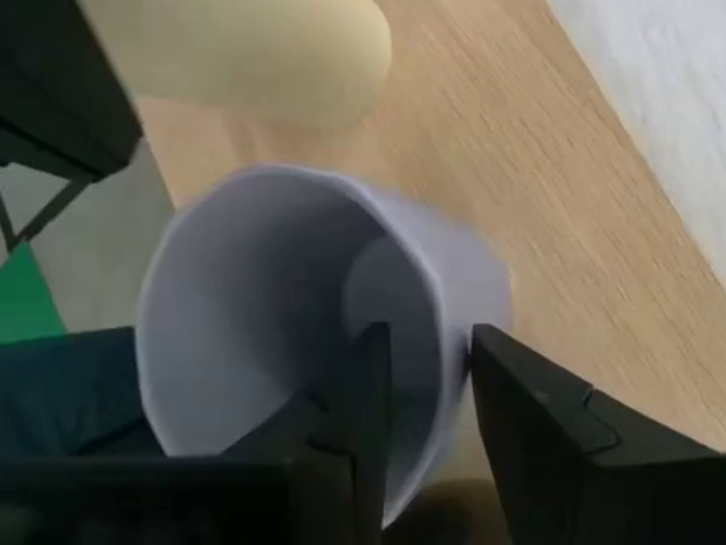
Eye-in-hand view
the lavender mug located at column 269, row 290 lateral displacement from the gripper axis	left: 2.0 inches
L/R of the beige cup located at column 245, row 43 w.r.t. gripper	left
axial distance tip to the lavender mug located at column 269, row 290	2.1 inches
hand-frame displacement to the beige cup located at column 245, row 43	left: 2.0 inches, then up: 2.4 inches, then forward: 2.1 inches
